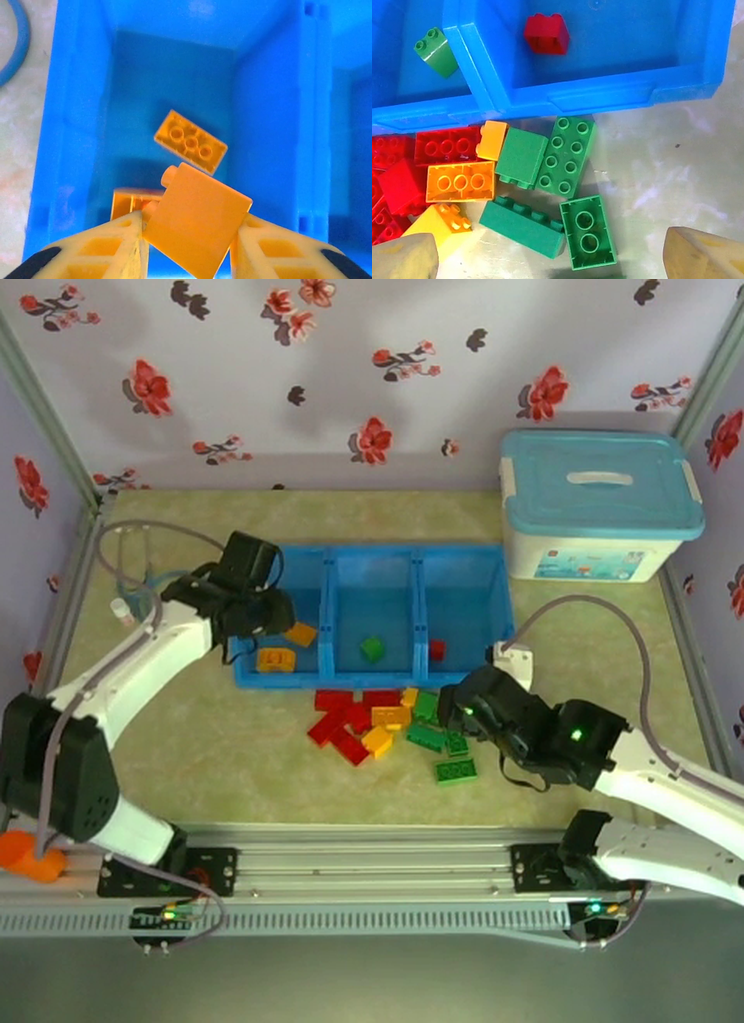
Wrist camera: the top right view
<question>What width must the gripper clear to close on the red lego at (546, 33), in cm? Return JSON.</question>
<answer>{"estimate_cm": 4.1}</answer>
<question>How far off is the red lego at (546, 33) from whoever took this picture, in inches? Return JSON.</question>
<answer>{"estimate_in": 10.1}</answer>
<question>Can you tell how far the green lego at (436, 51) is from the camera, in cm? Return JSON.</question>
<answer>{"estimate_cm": 29.0}</answer>
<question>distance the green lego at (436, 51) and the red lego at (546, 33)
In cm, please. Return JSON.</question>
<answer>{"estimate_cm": 11.0}</answer>
